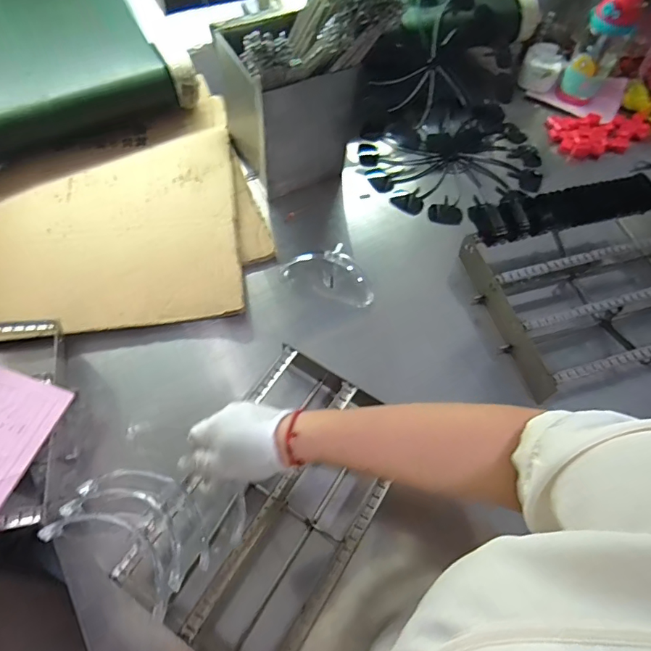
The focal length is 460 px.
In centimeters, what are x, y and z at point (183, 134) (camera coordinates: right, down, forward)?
(-24.5, -32.9, 79.2)

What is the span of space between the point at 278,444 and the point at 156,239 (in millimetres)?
424

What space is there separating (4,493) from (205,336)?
293 millimetres

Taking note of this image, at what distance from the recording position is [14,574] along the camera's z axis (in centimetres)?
92.8

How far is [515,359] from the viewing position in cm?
62.6

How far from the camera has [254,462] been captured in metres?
0.414

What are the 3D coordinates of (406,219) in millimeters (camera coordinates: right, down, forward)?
(132, -174, 754)

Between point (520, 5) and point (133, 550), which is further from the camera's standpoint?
point (520, 5)

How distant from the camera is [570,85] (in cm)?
89.9

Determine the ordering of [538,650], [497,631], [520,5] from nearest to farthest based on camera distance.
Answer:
[538,650], [497,631], [520,5]

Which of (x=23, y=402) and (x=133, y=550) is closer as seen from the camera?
(x=133, y=550)

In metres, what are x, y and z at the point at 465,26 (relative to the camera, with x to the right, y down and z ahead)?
(0.263, -0.561, 0.863)

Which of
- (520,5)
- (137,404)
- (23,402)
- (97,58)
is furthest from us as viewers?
(520,5)

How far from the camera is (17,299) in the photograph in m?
0.630

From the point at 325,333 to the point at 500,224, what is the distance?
298 mm

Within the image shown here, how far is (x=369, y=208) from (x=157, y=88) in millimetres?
407

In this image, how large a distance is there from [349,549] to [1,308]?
1.801 feet

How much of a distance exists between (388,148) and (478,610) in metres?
0.772

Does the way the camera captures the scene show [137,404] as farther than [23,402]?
Yes

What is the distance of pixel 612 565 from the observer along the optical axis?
0.209m

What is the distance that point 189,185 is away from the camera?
2.446ft

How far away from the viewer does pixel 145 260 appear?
0.674 meters

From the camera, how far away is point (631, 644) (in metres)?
0.190
